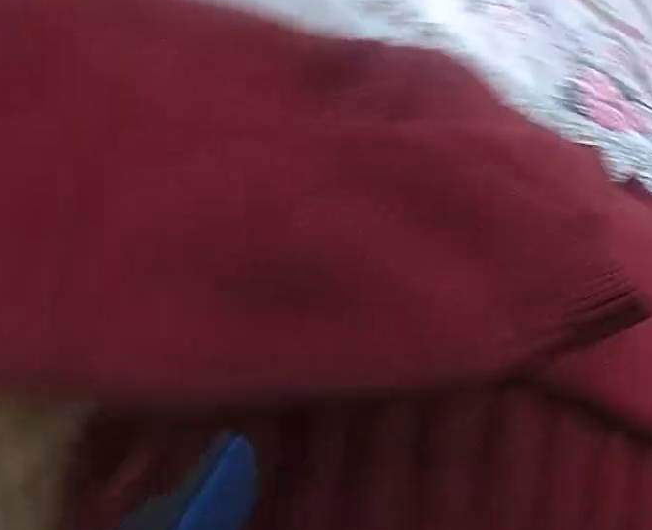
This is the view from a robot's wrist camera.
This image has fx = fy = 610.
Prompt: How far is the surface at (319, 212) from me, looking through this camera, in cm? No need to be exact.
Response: 24 centimetres

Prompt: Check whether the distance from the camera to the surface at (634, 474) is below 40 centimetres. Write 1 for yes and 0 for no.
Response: 1

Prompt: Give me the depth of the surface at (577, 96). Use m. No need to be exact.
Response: 0.75 metres

